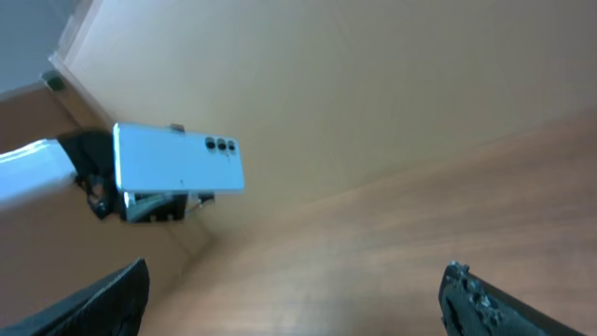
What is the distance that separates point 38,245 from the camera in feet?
2.58

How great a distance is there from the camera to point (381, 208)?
601mm

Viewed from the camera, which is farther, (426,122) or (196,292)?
(196,292)

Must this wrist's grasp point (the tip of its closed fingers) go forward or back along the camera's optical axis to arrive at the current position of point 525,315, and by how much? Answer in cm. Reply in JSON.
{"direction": "back", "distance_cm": 3.2}

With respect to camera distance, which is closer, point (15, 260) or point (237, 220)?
point (15, 260)

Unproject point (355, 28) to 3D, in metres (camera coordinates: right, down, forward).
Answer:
(0.111, -0.255, 0.555)

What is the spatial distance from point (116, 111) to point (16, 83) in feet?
1.67

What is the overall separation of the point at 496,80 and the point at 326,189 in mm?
441

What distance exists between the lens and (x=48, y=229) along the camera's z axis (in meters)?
0.81

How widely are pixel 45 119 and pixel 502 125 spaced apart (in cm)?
117.1

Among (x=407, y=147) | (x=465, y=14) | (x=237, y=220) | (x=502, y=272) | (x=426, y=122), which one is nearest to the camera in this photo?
(x=502, y=272)

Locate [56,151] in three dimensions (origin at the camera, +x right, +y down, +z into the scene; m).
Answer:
(-0.303, -0.019, 0.380)

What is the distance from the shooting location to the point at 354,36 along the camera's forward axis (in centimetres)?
56.4

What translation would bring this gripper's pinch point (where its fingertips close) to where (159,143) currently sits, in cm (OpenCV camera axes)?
(-14.1, -5.9, 21.7)

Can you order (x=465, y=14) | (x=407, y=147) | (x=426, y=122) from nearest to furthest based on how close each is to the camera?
(x=465, y=14), (x=426, y=122), (x=407, y=147)

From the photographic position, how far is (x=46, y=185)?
367 mm

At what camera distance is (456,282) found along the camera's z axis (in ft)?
0.28

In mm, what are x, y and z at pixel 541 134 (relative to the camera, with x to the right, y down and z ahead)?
(405, -53, 493)

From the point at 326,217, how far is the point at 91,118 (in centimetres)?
84.4

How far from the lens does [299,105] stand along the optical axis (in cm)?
69.3

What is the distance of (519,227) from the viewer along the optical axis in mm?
371

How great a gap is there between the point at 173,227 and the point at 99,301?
42.45 inches

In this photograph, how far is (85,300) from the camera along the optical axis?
6.7 centimetres

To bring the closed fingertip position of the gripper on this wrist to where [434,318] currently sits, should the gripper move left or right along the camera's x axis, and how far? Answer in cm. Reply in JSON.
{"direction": "right", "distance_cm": 15.6}

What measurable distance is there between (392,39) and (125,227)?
3.022ft

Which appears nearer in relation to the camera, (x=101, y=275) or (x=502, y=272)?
(x=502, y=272)

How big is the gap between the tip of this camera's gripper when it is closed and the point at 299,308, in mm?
444
